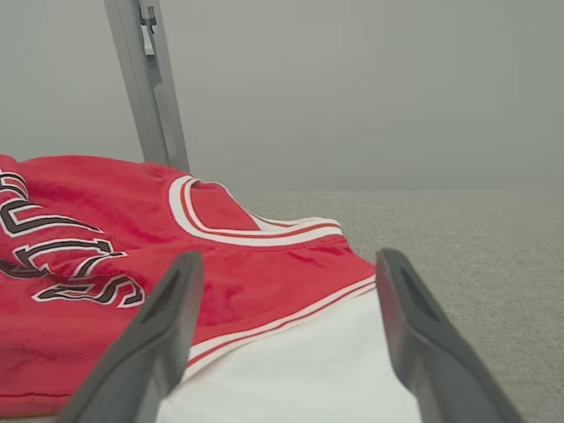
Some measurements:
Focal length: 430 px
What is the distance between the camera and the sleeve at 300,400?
Around 188 millimeters
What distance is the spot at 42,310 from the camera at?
Around 230 millimeters
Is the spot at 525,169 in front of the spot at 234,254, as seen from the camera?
Nope
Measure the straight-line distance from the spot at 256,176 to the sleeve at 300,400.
Around 525 millimeters
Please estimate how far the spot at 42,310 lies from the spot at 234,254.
Around 113 millimeters
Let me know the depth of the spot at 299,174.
Around 682 millimeters
